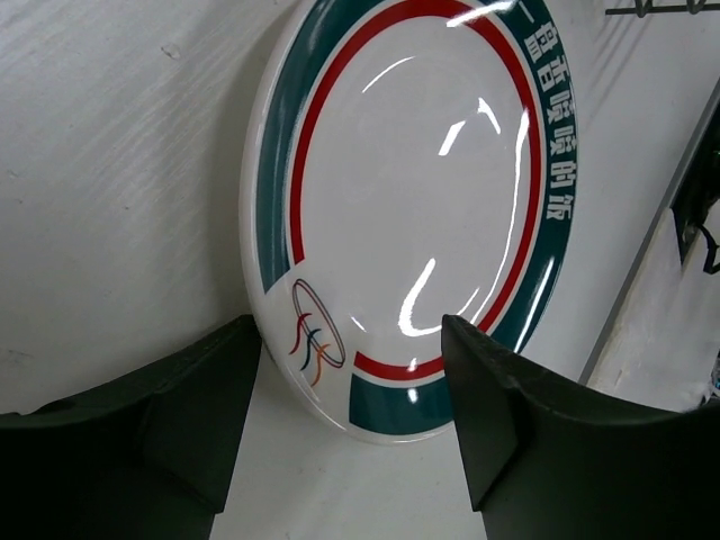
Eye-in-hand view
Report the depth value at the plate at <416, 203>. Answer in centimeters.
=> 18.7 cm
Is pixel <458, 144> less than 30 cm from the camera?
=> Yes
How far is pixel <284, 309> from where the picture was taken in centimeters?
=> 14.0 cm
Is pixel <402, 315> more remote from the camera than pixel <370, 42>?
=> Yes
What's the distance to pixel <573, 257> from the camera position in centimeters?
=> 31.4 cm
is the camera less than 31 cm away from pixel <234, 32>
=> Yes
